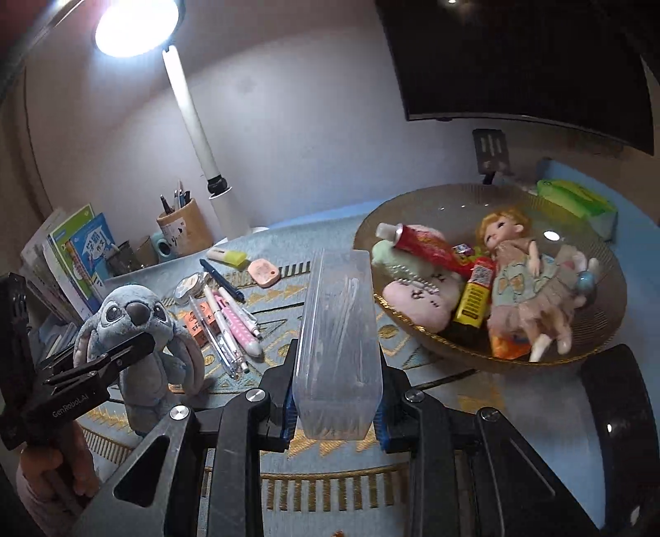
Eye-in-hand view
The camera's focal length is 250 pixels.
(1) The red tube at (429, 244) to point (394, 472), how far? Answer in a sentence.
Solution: I get 16.5 centimeters.
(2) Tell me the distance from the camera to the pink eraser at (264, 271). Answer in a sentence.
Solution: That's 33.2 centimeters.
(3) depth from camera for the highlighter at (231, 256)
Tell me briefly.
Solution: Roughly 35.4 centimeters from the viewpoint.
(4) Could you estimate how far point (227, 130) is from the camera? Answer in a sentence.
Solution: Its depth is about 37.0 centimeters.
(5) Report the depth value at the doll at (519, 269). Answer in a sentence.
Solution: It's 14.8 centimeters away.
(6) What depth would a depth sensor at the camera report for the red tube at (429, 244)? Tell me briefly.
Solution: Depth: 18.4 centimeters.
